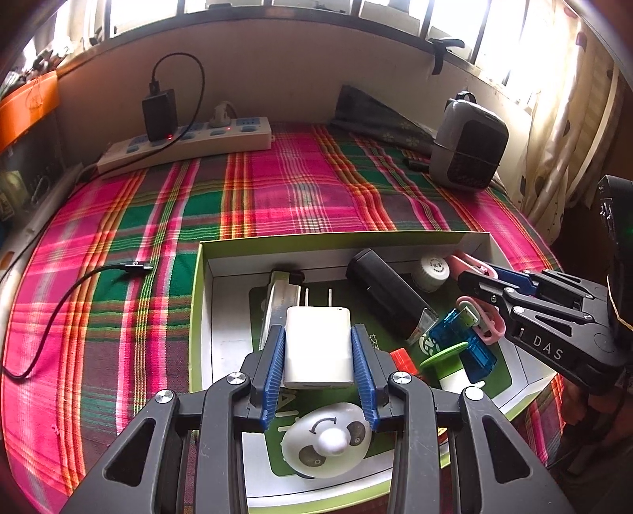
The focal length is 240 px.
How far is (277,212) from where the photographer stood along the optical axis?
21.0cm

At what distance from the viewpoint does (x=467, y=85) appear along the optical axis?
329 millimetres

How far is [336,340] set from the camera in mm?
110

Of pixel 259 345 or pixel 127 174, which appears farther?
pixel 127 174

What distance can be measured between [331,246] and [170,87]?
37.2 centimetres

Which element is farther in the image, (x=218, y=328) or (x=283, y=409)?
(x=218, y=328)

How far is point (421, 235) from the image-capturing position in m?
0.168

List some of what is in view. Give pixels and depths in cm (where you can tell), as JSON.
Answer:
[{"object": "blue USB stick", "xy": [465, 336], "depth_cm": 13.5}, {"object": "open green-rimmed box", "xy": [336, 240], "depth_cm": 15.6}, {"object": "black cable", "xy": [61, 304]}, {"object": "black adapter", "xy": [158, 113], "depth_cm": 21.5}, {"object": "white power strip", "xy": [186, 144], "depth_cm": 24.6}, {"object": "white panda-faced knob", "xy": [328, 439], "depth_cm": 8.8}]

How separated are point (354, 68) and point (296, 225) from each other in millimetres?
323

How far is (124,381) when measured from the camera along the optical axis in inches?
4.13

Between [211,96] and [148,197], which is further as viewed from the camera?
[211,96]

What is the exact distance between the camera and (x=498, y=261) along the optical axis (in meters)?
0.177

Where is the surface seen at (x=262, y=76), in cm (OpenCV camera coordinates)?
(-8.3, -30.2, 28.8)

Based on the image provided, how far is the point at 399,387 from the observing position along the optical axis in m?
0.073

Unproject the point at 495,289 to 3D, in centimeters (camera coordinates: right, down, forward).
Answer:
(12.4, 1.4, 13.6)

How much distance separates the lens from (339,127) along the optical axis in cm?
37.2

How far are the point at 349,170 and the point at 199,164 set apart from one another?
18.6cm

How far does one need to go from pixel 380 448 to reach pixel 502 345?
13.7cm
